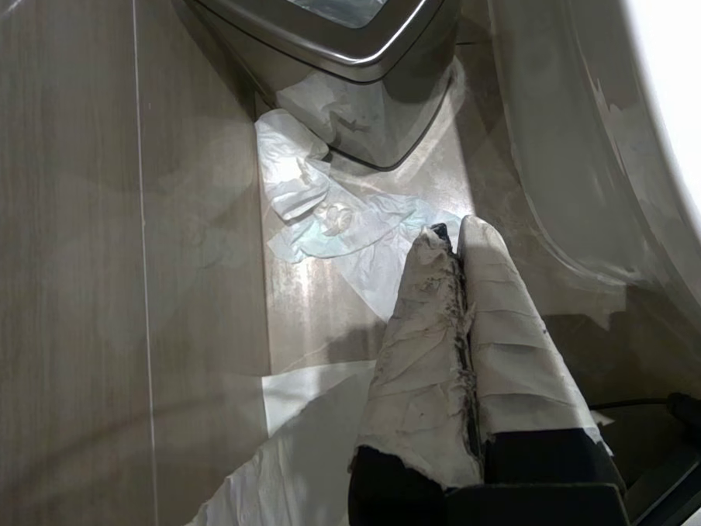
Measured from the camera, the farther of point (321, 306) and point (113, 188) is point (321, 306).
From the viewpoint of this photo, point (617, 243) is 61.6 centimeters away.
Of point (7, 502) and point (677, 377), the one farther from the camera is point (677, 377).
